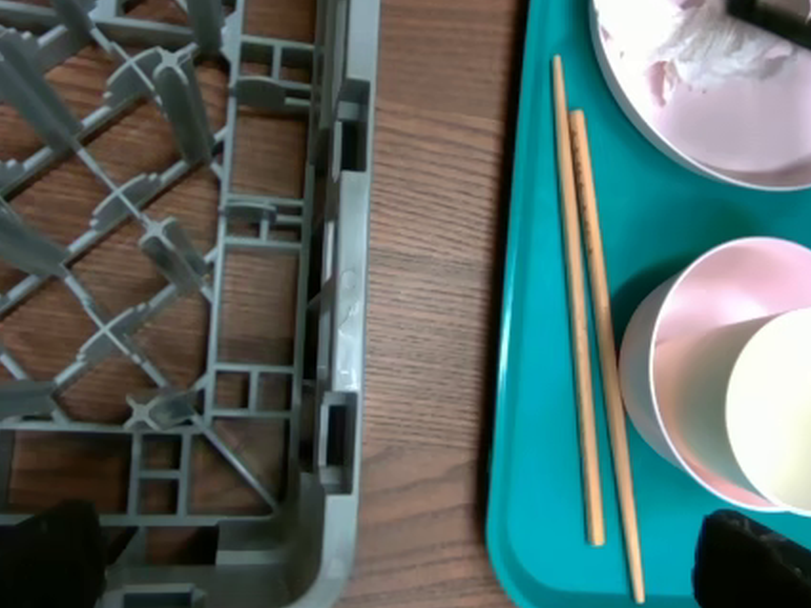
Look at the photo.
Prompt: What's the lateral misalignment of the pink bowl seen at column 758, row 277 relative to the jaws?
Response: right: 16.8 centimetres

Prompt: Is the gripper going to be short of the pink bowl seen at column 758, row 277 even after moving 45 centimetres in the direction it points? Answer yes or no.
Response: no

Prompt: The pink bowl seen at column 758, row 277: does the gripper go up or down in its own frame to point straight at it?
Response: down

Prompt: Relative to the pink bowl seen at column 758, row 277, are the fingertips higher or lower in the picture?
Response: lower

